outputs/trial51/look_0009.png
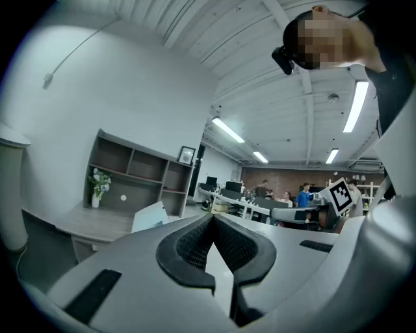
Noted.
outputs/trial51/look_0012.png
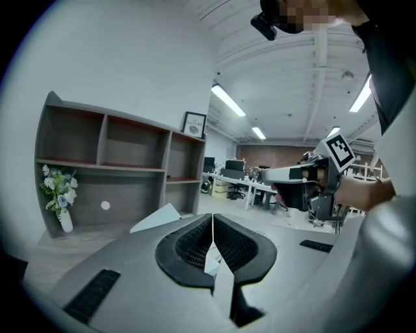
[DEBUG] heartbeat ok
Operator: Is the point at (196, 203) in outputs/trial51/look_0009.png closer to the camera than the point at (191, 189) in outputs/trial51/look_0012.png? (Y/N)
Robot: N.
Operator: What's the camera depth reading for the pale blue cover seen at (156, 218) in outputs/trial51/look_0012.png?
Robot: ~0.37 m.
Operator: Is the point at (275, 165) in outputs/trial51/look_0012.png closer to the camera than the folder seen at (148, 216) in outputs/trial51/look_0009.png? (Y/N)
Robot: N.
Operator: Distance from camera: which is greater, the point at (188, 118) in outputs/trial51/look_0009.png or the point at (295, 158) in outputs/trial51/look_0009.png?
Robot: The point at (295, 158) in outputs/trial51/look_0009.png.
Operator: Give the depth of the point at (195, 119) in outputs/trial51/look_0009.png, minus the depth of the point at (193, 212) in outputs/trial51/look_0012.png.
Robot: 0.46 m.
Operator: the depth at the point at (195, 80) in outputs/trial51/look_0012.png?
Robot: ~0.67 m.
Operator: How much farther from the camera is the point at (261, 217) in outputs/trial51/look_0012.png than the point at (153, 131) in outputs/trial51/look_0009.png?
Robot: 1.17 m.
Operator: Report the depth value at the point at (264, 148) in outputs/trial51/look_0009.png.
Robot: ~3.67 m.
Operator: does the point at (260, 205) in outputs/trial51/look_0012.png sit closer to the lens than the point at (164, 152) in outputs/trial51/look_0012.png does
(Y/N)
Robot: N.
